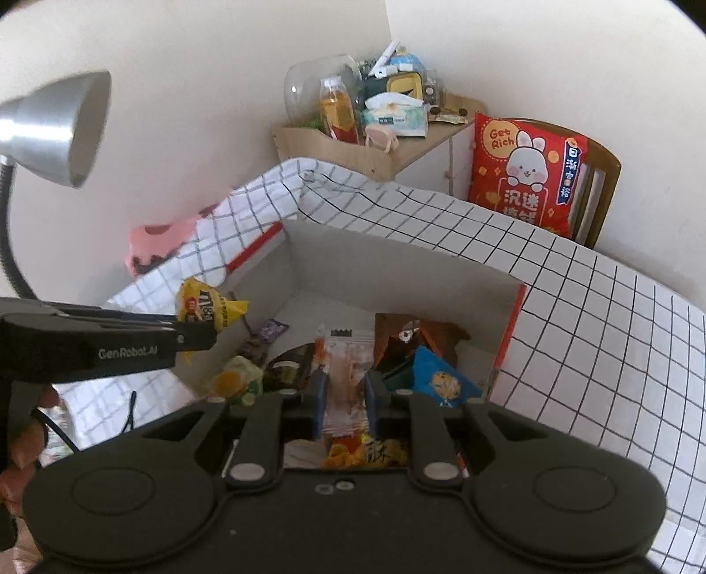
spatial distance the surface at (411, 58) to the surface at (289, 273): 35.2 inches.
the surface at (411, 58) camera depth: 32.5 inches.
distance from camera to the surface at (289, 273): 16.1 inches.
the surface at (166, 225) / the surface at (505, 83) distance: 40.8 inches.
